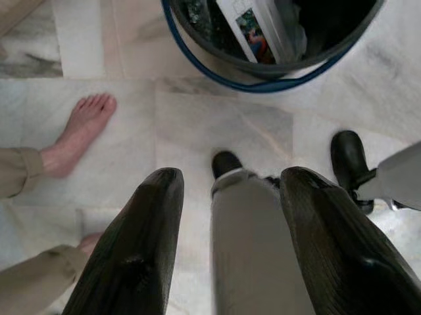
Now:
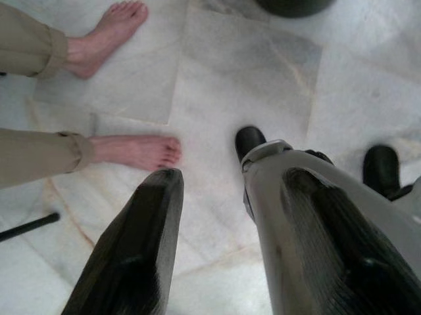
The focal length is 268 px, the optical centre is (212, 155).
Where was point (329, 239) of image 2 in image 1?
on the gripper
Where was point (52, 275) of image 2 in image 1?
out of view
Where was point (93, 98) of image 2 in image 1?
[75, 193]
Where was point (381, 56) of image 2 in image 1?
[348, 113]
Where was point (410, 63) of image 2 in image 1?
[375, 116]
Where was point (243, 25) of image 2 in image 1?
[213, 103]
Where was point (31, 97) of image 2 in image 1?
[11, 201]
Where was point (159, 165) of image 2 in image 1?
hidden
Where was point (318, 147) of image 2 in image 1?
hidden
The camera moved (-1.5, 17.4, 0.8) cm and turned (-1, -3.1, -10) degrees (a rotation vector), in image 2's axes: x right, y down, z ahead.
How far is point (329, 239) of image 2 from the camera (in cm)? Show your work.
Match in image 1: it moves with the camera, so can't triangulate
Estimated depth ≈ 6.6 cm
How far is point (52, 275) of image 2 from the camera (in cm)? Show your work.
Match in image 1: out of view, so can't triangulate
Estimated depth ≈ 72.6 cm
